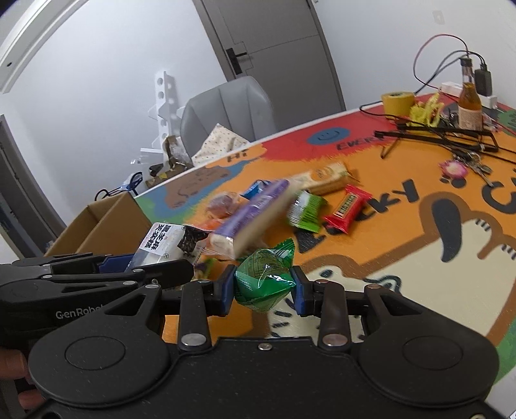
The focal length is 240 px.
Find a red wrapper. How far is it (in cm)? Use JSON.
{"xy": [355, 198], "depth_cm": 26.9}
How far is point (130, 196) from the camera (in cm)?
34.5
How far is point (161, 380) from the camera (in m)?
0.040
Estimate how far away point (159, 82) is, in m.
1.608
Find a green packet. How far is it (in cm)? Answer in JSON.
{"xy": [264, 279], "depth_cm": 12.4}
